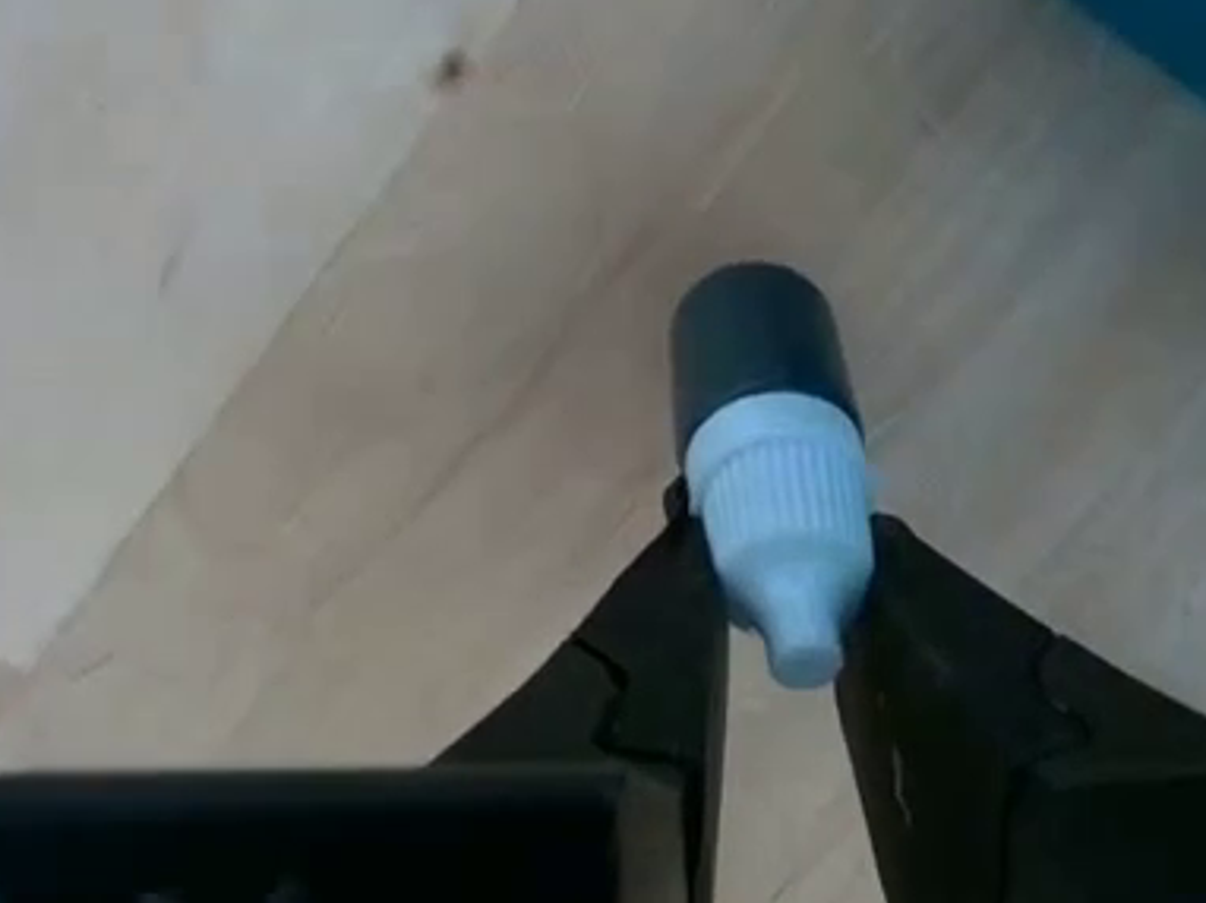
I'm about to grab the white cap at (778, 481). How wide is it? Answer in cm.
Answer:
About 1.4 centimeters, judging by the image.
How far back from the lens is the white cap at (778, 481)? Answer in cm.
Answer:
Its depth is about 9.1 centimeters.
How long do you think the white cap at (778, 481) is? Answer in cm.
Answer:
Probably 2.7 centimeters.
